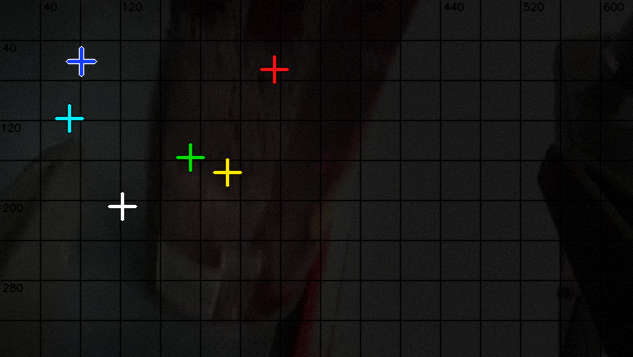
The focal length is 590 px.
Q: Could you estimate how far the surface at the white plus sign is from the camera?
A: 0.239 m.
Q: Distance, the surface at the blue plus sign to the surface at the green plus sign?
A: 0.166 m.
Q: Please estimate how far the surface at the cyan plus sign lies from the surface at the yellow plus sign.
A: 0.146 m.
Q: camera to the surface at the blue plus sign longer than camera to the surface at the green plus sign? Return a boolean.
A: True
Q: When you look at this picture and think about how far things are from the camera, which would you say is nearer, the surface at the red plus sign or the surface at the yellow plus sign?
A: The surface at the red plus sign.
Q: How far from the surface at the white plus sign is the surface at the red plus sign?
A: 0.143 m.
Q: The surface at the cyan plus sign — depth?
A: 0.259 m.
